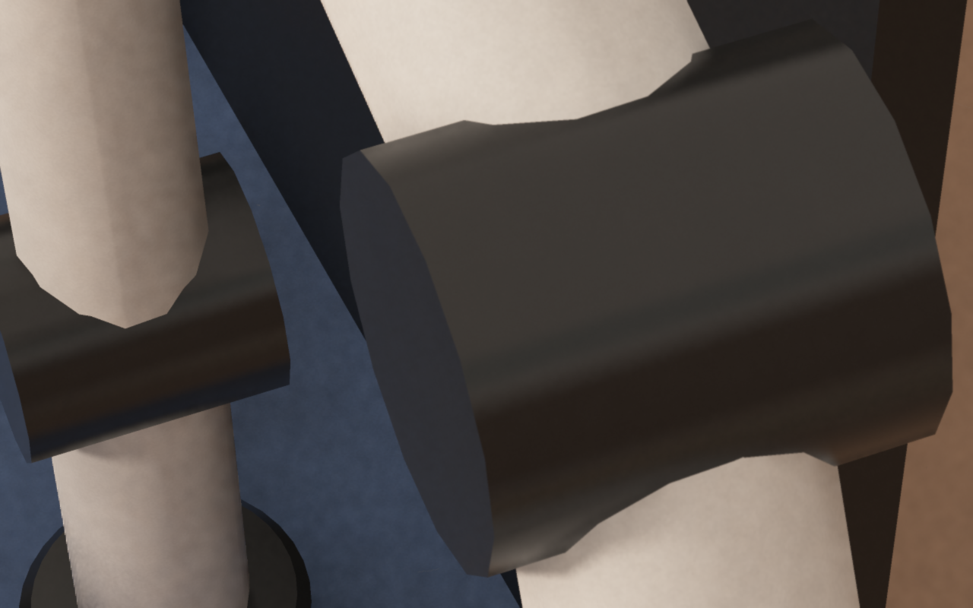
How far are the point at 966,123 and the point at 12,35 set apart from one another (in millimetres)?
1422

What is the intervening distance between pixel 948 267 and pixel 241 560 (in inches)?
45.61

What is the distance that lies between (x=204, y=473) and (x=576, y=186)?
1.626 feet

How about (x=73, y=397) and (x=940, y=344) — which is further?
(x=73, y=397)

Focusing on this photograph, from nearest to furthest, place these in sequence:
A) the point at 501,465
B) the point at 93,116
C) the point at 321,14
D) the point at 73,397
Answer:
the point at 501,465, the point at 93,116, the point at 73,397, the point at 321,14

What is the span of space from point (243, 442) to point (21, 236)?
23.8 centimetres

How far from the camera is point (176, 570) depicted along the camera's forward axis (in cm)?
102.1

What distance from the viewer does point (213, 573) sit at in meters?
1.033

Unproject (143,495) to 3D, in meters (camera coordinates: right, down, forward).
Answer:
(-0.093, 0.052, 0.991)

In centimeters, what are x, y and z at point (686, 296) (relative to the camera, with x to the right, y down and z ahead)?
(2.8, -0.1, 50.9)

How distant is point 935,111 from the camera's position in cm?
72.7

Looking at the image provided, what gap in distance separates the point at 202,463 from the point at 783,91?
1.605ft

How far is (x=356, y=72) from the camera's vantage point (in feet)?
1.812

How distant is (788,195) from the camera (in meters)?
0.515

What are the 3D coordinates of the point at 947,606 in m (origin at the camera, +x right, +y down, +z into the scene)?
(0.252, 0.165, 2.005)

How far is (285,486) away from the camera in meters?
1.141

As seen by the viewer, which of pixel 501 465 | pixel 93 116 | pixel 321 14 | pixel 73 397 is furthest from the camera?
pixel 321 14

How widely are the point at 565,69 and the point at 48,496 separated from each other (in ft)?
2.094

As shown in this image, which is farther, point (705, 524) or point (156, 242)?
point (156, 242)

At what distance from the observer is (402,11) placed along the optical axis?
21.10 inches

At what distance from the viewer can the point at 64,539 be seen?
1.086 m

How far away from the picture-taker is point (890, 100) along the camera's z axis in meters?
0.717

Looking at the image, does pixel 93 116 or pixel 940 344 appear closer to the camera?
pixel 940 344
